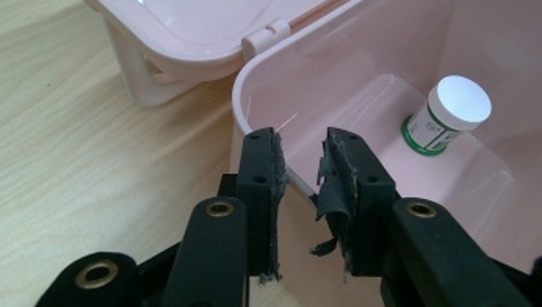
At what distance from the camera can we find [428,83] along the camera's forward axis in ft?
0.948

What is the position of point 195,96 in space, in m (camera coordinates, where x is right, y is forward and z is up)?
(-0.060, 0.267, 0.045)

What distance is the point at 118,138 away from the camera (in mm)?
240

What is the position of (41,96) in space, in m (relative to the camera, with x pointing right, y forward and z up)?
(-0.167, 0.245, 0.042)

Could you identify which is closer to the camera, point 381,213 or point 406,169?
point 381,213

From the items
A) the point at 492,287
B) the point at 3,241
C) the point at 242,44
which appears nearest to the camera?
the point at 492,287

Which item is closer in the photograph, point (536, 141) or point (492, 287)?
point (492, 287)

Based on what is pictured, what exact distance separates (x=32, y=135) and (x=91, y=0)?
4.88 inches

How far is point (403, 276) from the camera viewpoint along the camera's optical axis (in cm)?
7.1

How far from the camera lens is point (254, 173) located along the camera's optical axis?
0.082 metres

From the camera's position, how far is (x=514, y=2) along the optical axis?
213 mm

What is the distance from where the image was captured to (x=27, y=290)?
191 mm

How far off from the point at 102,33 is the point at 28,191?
141mm

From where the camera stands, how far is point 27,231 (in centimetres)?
20.4

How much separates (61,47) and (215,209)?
266mm

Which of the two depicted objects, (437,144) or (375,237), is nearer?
(375,237)

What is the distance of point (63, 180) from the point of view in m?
0.221

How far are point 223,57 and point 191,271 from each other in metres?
0.098

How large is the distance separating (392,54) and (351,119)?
0.063 meters

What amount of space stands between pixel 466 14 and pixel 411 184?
5.08 inches

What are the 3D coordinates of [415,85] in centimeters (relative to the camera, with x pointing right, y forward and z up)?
(12.9, 29.9, 6.1)

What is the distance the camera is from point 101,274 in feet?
0.201

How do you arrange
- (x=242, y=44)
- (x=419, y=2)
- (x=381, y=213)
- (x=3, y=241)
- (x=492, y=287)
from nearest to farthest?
(x=492, y=287)
(x=381, y=213)
(x=242, y=44)
(x=3, y=241)
(x=419, y=2)
